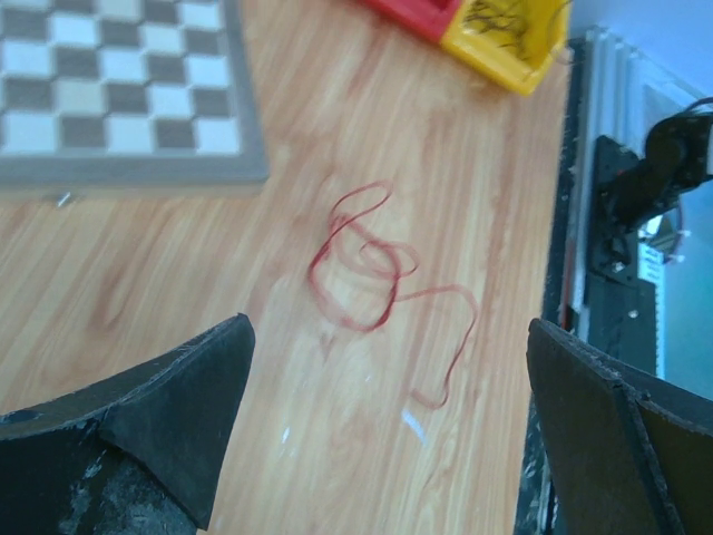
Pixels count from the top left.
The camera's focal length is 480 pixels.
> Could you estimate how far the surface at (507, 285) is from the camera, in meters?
Around 0.477 meters.
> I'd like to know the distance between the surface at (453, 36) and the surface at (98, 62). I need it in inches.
roughly 13.4 inches
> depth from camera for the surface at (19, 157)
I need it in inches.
Roughly 13.5 inches from the viewpoint.
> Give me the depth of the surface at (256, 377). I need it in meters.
Estimated at 0.370 meters.
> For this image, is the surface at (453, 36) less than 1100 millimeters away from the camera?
yes
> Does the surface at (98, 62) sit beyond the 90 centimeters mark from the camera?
no
